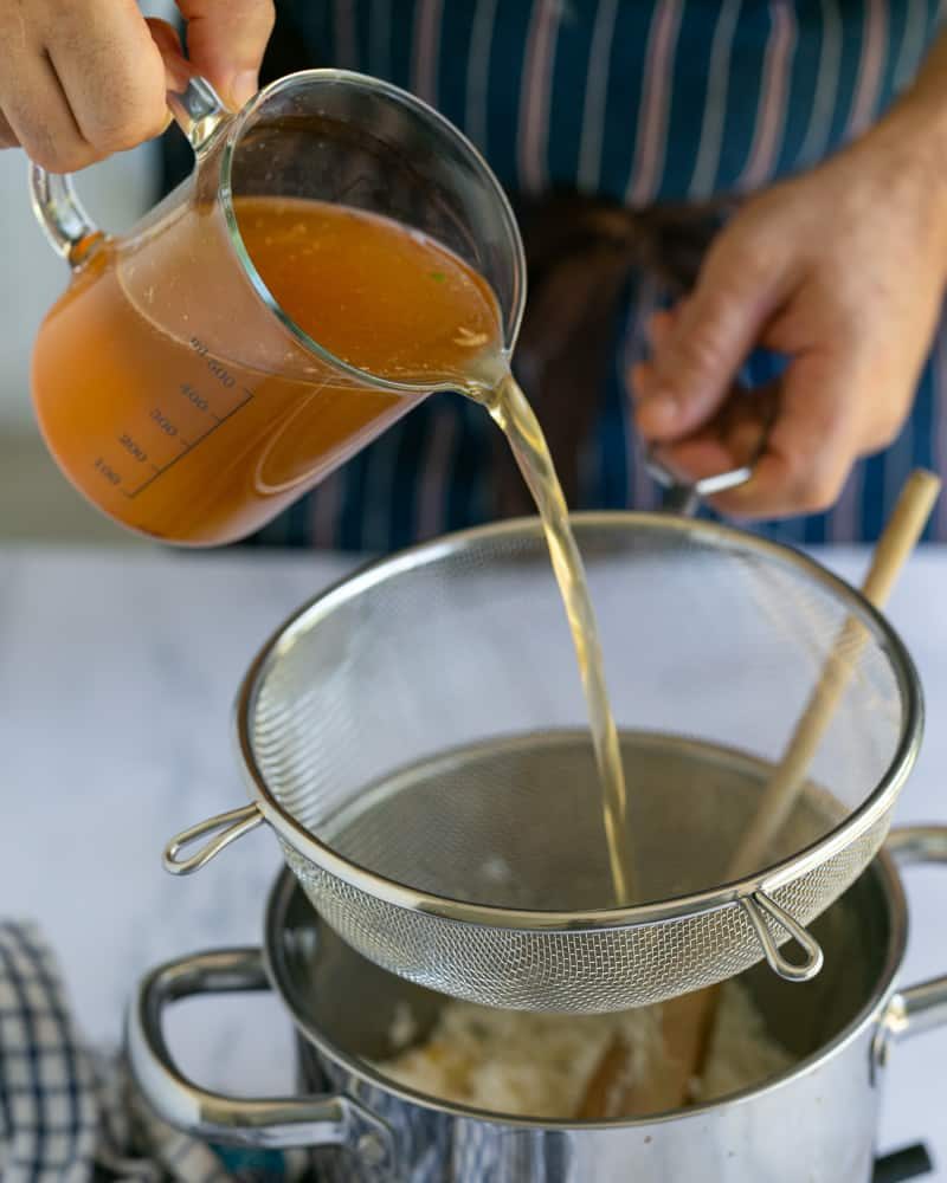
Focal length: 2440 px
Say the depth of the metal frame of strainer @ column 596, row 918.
Roughly 26.5 inches.
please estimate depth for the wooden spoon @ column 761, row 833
Roughly 31.8 inches from the viewpoint.
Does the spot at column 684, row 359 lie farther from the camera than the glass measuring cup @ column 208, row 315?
yes
